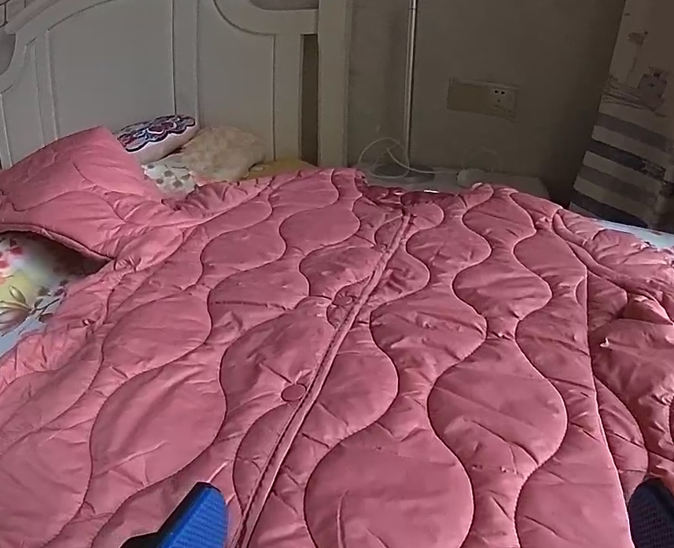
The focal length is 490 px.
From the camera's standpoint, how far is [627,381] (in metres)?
0.249

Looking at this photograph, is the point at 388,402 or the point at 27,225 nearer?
the point at 388,402

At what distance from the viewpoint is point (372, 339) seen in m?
0.310

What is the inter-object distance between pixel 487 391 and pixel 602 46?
3.744 ft

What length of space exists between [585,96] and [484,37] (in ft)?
0.975

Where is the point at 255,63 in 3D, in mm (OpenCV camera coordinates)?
(-241, -575, 1227)

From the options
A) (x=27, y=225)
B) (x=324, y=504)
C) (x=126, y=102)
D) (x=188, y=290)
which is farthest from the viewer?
(x=126, y=102)

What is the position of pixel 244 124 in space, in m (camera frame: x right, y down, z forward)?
(-0.271, -0.422, 1.311)

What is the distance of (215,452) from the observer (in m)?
0.231

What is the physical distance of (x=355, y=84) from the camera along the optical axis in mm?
1217

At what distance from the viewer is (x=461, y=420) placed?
0.778ft

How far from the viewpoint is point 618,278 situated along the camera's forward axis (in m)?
0.364

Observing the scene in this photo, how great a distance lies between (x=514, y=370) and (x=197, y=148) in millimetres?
1076

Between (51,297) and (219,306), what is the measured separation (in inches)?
8.89

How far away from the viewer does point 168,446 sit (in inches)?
9.24

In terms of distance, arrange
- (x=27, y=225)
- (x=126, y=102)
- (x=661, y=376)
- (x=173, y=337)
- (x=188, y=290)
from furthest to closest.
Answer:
(x=126, y=102) > (x=27, y=225) > (x=188, y=290) > (x=173, y=337) > (x=661, y=376)

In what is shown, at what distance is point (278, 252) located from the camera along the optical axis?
0.436m

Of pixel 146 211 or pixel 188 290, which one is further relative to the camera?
pixel 146 211

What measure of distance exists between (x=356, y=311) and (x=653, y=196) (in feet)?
2.503

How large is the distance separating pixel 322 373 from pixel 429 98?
3.517 ft

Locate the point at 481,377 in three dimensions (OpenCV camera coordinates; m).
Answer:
(0.084, 0.060, 0.267)

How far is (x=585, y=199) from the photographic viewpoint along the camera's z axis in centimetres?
92.4

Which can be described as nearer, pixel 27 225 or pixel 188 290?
pixel 188 290
